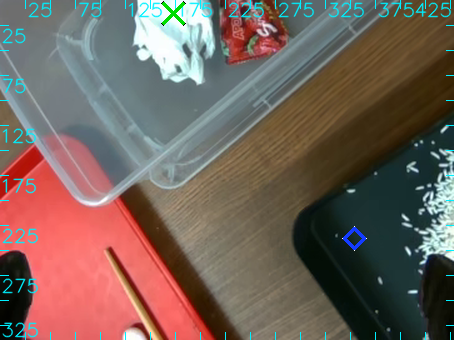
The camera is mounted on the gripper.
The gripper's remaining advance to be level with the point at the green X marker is 25.2 cm.
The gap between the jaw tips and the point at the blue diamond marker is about 23.7 cm.
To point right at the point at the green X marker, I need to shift 4.2 cm left and 1.8 cm up.
